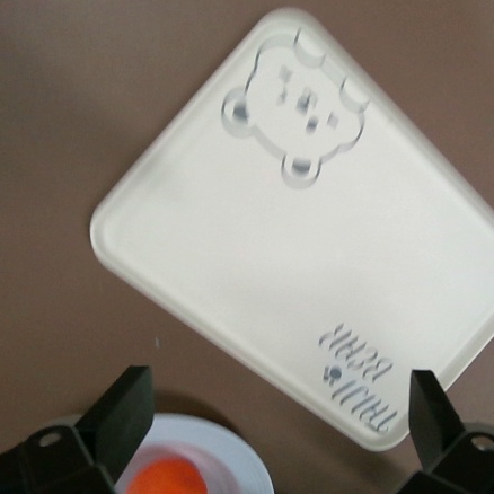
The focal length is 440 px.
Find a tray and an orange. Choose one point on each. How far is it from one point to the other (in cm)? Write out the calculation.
Tray: at (317, 236), depth ≈ 40.8 cm
Orange: at (165, 476), depth ≈ 38.2 cm
Offset in the image plane ≈ 25.1 cm
Depth offset = 40.8 - 38.2 = 2.6 cm
Straight-line distance = √(offset in the image plane² + depth offset²) = √(25.1² + 2.6²) = 25.2 cm
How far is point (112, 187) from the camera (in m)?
0.365
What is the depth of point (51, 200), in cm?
35.6
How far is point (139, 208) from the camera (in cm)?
36.9
